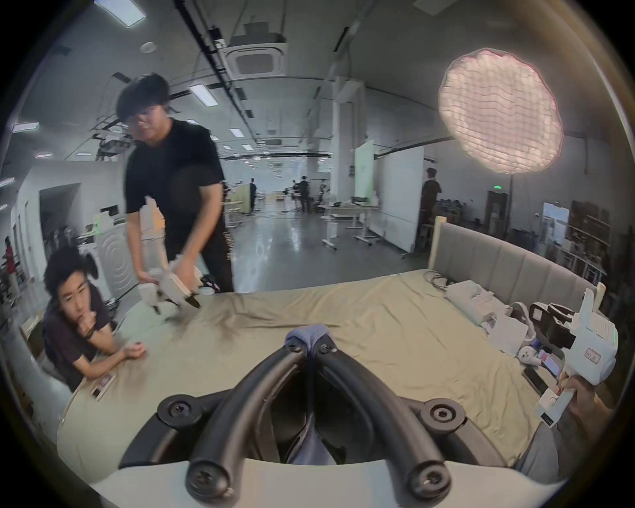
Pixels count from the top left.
Operator: Along the viewing direction, how far away is the spot at pixel <420, 260>? Measure in feet. Digits only.
Robot: 9.0
Operator: hey which is further back, the spot at pixel <325, 244> or the spot at pixel <304, 253>
Robot: spot at pixel <325, 244>
Operator: Find the distance between the spot at pixel <386, 177> and the camera. Measure in feet. Digits only.
Robot: 11.5
Operator: Where along the depth axis is the spot at pixel <402, 211>, counting from the camera? Measure in feet. Digits only.
Robot: 10.1
